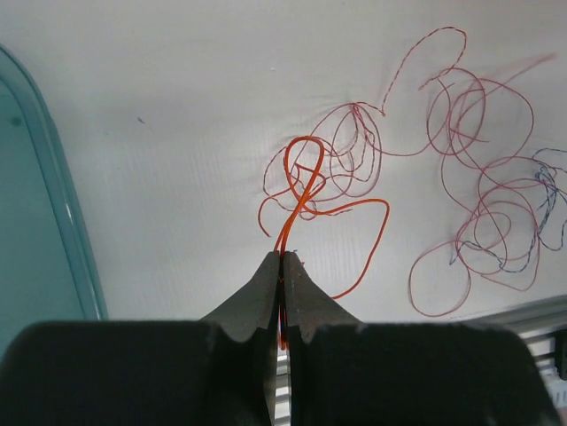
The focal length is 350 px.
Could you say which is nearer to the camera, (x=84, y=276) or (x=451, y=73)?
(x=84, y=276)

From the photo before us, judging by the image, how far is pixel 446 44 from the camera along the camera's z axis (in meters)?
0.35

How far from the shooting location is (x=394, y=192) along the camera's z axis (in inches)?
14.80

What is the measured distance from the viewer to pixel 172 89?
326 mm

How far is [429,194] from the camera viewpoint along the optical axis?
0.38 meters

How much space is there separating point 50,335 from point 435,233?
414 millimetres

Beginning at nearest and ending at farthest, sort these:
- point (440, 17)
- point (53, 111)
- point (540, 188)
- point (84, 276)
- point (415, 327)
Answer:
point (415, 327) < point (84, 276) < point (53, 111) < point (440, 17) < point (540, 188)

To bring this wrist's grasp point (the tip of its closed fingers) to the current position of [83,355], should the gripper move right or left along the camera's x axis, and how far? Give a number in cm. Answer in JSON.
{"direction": "left", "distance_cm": 1.6}

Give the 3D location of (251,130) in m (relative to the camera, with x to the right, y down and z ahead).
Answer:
(-0.021, -0.090, 0.343)

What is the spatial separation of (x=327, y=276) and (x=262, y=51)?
0.24 m

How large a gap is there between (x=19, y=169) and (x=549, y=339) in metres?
0.64

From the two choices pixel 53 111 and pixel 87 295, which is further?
pixel 53 111

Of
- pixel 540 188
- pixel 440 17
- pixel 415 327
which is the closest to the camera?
pixel 415 327

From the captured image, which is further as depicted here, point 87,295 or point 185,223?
point 185,223

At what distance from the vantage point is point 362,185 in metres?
0.37

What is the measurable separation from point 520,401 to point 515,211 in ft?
1.50

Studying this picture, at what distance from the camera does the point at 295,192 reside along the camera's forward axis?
1.184ft

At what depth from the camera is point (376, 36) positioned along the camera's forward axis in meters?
0.34

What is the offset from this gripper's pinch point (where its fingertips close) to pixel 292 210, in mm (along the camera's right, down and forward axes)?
(22, -29, 215)

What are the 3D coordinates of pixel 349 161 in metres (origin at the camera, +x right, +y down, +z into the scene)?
(0.080, -0.063, 0.362)

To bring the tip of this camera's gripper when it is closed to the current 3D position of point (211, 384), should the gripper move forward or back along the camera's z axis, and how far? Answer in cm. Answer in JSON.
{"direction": "back", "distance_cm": 11.5}

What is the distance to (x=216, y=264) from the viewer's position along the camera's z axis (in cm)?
36.5

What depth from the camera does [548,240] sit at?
0.41 meters

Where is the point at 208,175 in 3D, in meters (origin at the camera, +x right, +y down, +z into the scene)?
(-0.063, -0.047, 0.346)

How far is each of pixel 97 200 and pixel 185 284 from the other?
0.12 metres

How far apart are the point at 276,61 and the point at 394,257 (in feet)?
0.80

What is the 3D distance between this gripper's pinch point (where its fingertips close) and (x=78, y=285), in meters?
0.19
